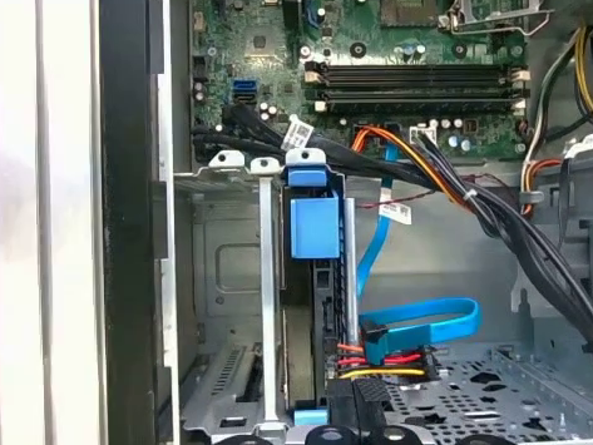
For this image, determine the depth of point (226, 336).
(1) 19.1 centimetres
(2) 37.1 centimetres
(2) 37.1 centimetres
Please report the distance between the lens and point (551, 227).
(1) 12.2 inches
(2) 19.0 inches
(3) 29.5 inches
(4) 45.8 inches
(1) 12.2 inches
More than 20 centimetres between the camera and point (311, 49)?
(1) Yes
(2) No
(1) Yes
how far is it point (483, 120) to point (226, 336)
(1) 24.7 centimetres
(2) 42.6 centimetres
(1) 24.7 centimetres
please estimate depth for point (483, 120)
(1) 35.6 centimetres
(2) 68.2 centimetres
(1) 35.6 centimetres
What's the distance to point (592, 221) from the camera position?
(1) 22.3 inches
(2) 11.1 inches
(2) 11.1 inches
